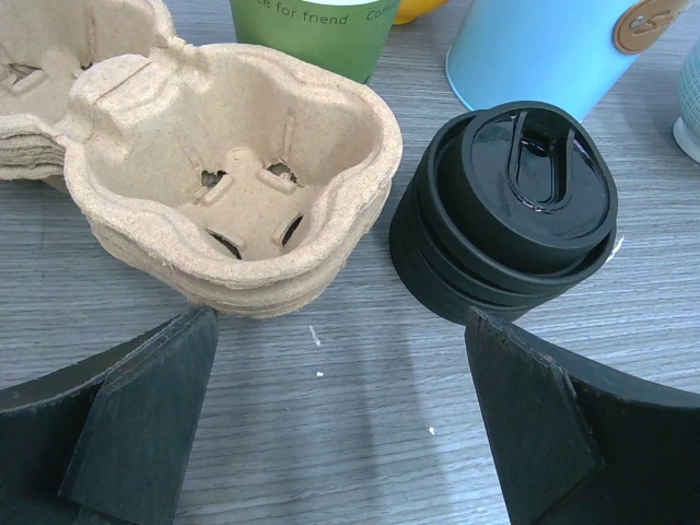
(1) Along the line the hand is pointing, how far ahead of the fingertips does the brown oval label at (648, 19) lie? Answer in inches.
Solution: about 5.7 inches
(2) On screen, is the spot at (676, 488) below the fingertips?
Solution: yes
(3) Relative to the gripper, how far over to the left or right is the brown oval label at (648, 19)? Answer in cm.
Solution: 15.1 centimetres right
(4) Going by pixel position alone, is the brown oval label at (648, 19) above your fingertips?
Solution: yes
